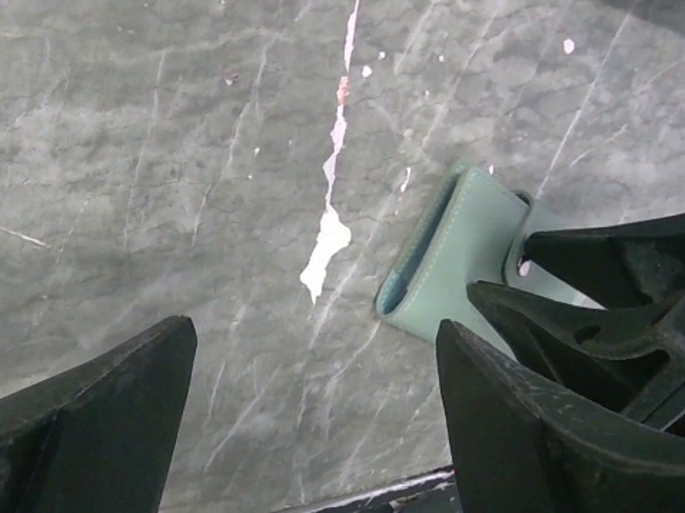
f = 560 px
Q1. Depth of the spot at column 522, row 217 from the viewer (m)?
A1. About 0.26m from the camera.

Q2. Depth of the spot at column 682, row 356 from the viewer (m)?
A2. About 0.13m from the camera.

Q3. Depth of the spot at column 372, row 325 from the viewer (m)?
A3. About 0.25m from the camera.

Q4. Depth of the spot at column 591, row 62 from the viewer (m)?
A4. About 0.27m from the camera.

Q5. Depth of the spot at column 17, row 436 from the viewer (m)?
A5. About 0.07m from the camera.

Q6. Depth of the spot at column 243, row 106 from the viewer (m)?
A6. About 0.19m from the camera.

